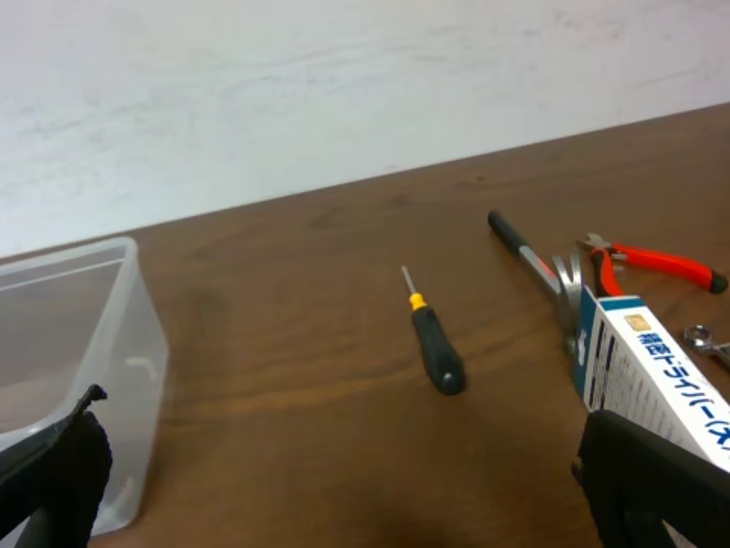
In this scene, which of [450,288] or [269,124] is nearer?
[450,288]

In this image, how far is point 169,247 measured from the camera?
0.548m

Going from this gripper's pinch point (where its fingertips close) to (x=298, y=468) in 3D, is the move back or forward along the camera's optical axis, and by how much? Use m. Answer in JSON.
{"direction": "forward", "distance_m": 0.191}

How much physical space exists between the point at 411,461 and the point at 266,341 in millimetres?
157

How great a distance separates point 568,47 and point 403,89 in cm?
19.2

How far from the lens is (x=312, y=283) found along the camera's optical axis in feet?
1.459

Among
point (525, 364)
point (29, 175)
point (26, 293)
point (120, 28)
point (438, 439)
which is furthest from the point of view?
point (29, 175)

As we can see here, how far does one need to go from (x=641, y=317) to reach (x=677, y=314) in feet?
0.428

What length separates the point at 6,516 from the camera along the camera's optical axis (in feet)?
0.214

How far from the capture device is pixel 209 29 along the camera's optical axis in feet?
1.645

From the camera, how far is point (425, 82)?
0.565 metres

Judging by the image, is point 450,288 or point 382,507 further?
point 450,288

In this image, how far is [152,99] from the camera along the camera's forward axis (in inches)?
20.87

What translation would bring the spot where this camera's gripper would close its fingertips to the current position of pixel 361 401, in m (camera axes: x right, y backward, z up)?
(0.002, -0.227, -0.048)

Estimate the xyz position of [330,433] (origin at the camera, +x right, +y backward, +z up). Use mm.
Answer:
(-21, -304, -98)

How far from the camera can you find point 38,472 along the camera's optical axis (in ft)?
0.237

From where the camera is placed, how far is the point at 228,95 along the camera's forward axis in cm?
54.0

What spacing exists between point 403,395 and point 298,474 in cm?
8.3

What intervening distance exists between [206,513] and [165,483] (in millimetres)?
38

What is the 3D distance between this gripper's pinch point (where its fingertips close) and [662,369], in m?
0.177

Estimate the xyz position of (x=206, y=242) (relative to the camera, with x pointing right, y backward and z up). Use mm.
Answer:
(-178, -544, 35)

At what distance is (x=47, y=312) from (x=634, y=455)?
0.405 metres

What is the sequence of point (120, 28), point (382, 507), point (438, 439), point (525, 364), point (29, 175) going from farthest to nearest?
point (29, 175), point (120, 28), point (525, 364), point (438, 439), point (382, 507)

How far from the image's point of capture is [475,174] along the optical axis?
0.581 metres

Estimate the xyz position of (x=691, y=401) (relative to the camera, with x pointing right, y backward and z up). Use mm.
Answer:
(128, -199, -50)

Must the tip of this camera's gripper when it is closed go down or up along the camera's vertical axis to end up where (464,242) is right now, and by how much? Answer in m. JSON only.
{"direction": "up", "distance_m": 0.063}

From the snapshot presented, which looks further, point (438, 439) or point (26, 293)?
point (26, 293)
